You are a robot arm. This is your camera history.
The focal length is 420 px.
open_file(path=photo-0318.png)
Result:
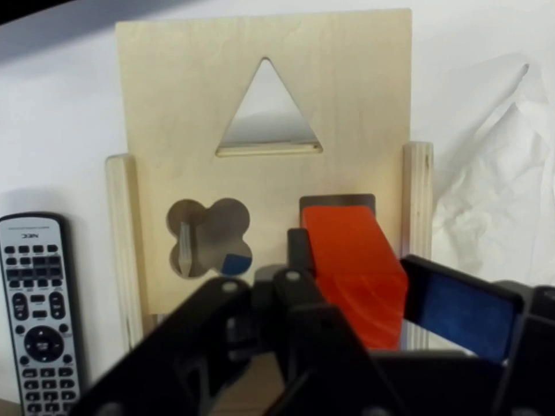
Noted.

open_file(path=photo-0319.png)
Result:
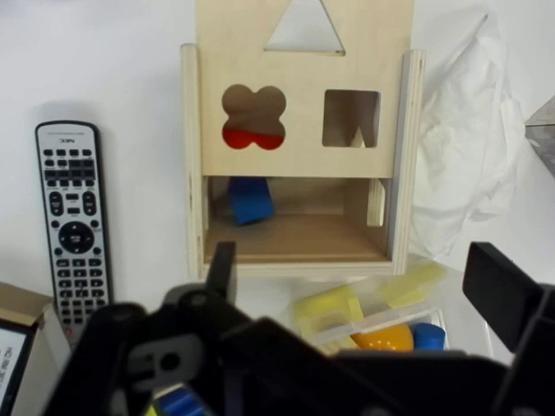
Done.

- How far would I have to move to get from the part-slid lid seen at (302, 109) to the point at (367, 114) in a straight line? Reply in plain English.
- Straight-line distance, the part-slid lid seen at (302, 109) to the point at (367, 114): 43 millimeters.
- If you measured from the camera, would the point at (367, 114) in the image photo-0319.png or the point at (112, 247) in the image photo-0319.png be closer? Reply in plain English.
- Measured from the camera, the closer of the point at (367, 114) in the image photo-0319.png and the point at (112, 247) in the image photo-0319.png is the point at (367, 114) in the image photo-0319.png.
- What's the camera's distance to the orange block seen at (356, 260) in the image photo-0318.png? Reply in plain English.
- The distance from the camera to the orange block seen at (356, 260) in the image photo-0318.png is 144 millimeters.
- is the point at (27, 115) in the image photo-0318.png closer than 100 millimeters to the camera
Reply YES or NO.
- NO.
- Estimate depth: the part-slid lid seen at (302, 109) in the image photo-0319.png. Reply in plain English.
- In camera coordinates, the part-slid lid seen at (302, 109) in the image photo-0319.png has a depth of 246 millimeters.
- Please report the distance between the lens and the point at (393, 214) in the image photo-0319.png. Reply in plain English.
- The point at (393, 214) in the image photo-0319.png has a depth from the camera of 264 millimeters.
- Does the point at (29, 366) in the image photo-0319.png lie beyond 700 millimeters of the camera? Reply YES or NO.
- NO.
